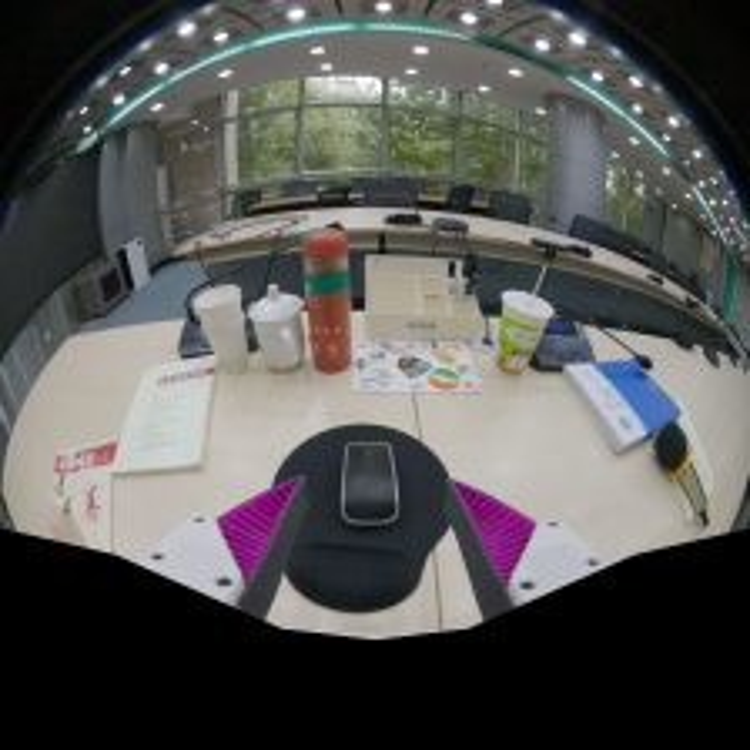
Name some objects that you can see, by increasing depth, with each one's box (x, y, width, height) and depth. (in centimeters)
- black mouse pad: [271, 425, 178, 188], 23.8 cm
- red thermos bottle: [301, 228, 51, 144], 36.2 cm
- white paper document: [114, 355, 100, 117], 39.0 cm
- white paper cup: [194, 285, 54, 90], 39.6 cm
- green and white cup: [496, 291, 56, 84], 39.8 cm
- white lidded mug: [248, 285, 57, 83], 41.3 cm
- sticker sheet: [352, 342, 130, 53], 49.9 cm
- black mouse pad: [177, 318, 81, 40], 51.6 cm
- beige desk organizer: [365, 254, 117, 88], 56.1 cm

